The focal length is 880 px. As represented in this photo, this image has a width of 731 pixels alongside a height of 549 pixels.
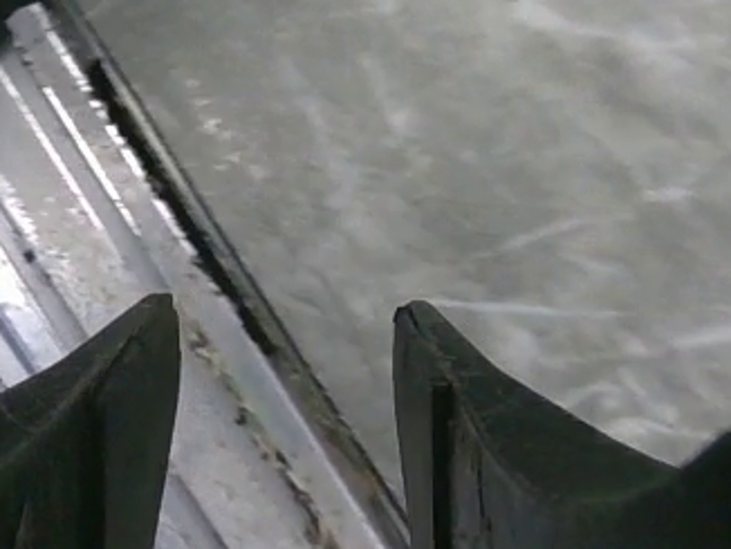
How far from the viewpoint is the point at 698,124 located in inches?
8.02

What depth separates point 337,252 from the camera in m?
0.224

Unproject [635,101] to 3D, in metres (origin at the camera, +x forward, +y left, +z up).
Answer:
(0.204, -0.062, 0.040)

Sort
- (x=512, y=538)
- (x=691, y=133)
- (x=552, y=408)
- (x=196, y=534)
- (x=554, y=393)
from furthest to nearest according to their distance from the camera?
(x=196, y=534)
(x=554, y=393)
(x=691, y=133)
(x=552, y=408)
(x=512, y=538)

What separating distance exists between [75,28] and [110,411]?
0.140 m

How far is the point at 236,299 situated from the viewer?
0.762 ft

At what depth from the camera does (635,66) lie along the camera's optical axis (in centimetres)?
20.2

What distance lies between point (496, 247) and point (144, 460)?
0.115m

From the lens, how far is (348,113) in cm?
21.4

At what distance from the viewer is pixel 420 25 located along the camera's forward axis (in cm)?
20.6

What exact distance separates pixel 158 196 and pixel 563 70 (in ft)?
0.348

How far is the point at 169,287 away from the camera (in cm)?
23.2

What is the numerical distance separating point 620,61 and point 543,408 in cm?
12.8

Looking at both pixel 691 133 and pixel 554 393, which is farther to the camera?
pixel 554 393

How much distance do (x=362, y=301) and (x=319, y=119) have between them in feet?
0.155

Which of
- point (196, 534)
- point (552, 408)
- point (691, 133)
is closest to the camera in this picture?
point (552, 408)

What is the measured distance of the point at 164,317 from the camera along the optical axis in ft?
0.473

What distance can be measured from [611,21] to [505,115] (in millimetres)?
32

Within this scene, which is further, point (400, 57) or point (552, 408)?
point (400, 57)

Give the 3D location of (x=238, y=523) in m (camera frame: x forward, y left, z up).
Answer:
(0.248, 0.035, -0.069)

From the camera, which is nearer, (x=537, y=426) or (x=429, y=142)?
(x=537, y=426)

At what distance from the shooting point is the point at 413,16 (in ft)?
0.676

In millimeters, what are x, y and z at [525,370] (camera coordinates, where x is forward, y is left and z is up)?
(225, -40, -24)
